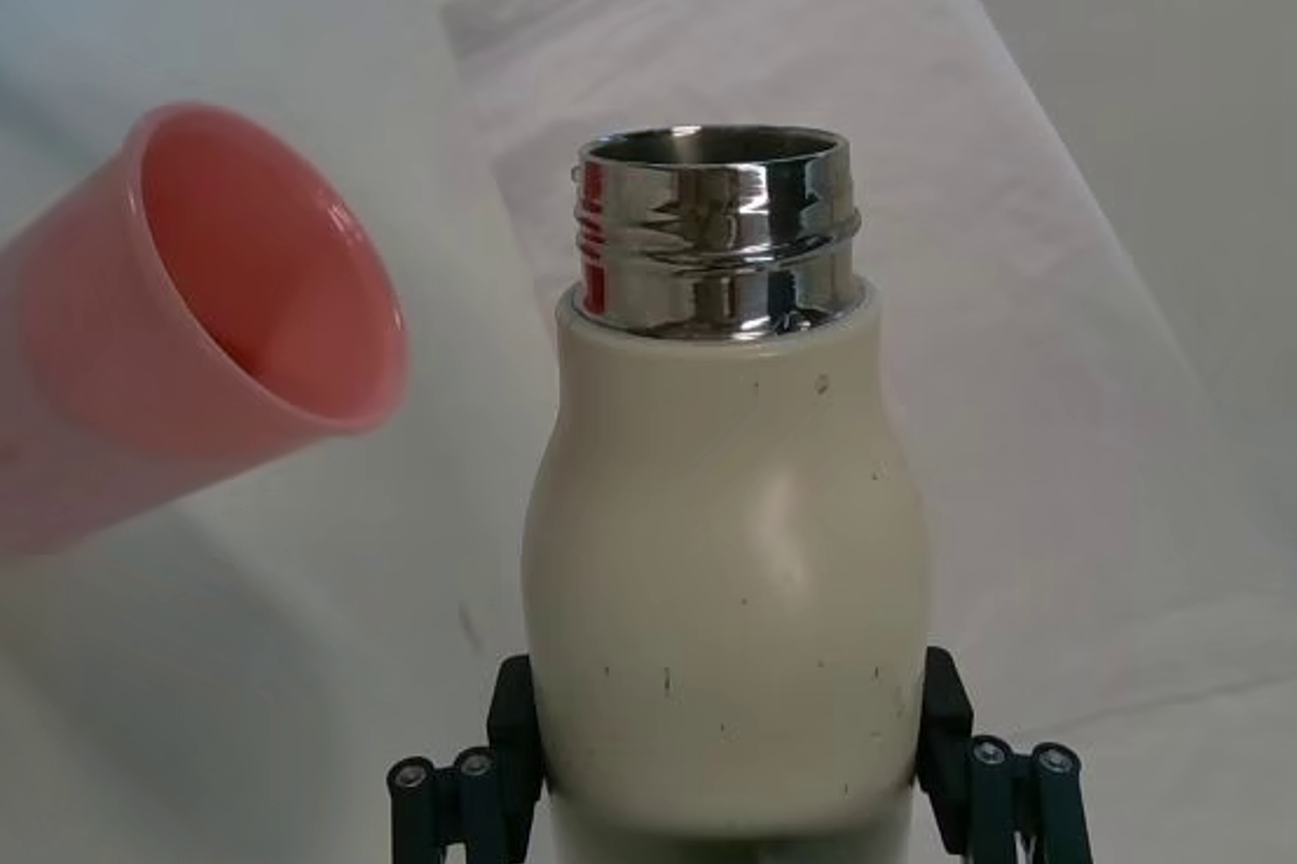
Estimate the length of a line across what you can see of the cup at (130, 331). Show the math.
Real size ≈ 5.7 cm
Edges: (76, 188), (191, 490)
Size in the image = √((191 - 76)² + (490 - 188)²) = 323 px
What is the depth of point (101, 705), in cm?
18.9
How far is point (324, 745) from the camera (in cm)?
23.9
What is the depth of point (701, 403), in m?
0.12
